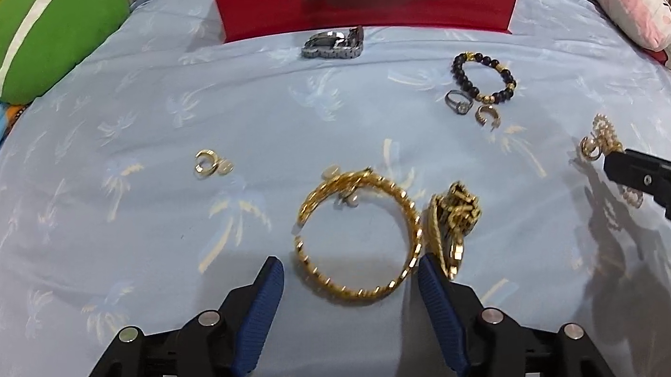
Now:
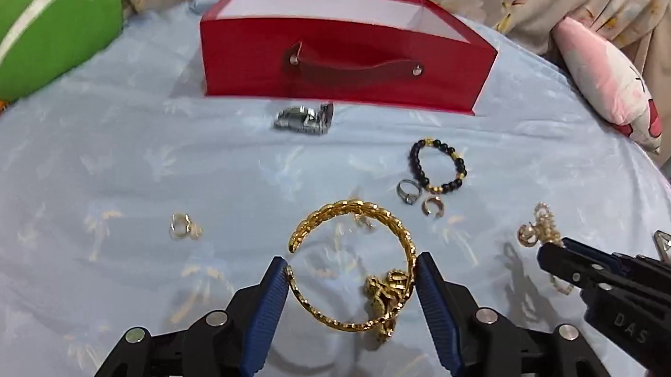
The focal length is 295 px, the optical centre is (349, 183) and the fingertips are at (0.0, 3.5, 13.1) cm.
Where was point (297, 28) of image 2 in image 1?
out of view
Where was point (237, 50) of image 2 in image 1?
out of view
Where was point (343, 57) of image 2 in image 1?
out of view
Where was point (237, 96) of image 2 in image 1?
[259, 36]
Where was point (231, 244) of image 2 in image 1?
[265, 173]
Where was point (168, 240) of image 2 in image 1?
[193, 181]
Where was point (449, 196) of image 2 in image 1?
[502, 106]
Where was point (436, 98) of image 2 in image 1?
[469, 17]
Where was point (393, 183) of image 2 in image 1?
[440, 94]
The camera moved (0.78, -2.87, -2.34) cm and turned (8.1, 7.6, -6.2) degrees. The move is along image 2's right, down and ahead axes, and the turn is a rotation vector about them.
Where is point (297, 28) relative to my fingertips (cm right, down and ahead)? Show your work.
Match in image 1: out of view, so can't triangulate
Depth by eye: about 24.5 cm
Right of the camera: about -4.9 cm
Down from the camera: about -14.4 cm
From the fingertips = (right, down, depth) - fingertips = (-4.9, -14.4, 24.5) - (0.0, 3.5, 13.1) = (-4.9, -17.9, 11.4) cm
Between the fingers? no
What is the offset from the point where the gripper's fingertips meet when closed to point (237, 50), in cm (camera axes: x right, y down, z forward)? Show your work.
Match in image 1: out of view, so can't triangulate
Depth by eye: about 25.1 cm
Right of the camera: about -10.9 cm
Down from the camera: about -12.9 cm
From the fingertips = (right, down, depth) - fingertips = (-10.9, -12.9, 25.1) - (0.0, 3.5, 13.1) = (-10.9, -16.4, 12.0) cm
Between the fingers? no
